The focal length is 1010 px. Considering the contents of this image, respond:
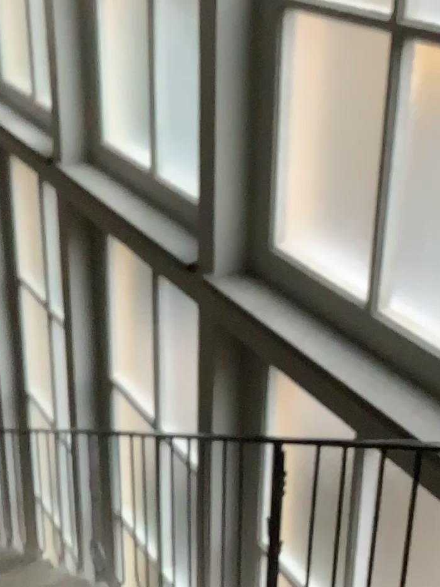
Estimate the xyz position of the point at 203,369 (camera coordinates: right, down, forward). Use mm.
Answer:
(-67, 305, 4009)

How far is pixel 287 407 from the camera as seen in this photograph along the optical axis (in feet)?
11.0

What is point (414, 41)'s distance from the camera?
2.73 m

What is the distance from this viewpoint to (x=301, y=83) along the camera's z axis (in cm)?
354

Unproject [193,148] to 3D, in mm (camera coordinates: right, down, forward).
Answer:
(-112, -615, 4344)

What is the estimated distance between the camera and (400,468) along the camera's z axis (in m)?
2.31

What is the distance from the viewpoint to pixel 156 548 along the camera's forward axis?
4055 millimetres

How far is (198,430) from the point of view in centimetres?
374

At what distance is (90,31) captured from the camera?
485 centimetres

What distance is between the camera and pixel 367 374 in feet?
9.66

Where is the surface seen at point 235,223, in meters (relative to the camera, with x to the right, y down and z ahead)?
(0.06, -0.25, 3.61)

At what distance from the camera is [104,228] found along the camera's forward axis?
4660 millimetres
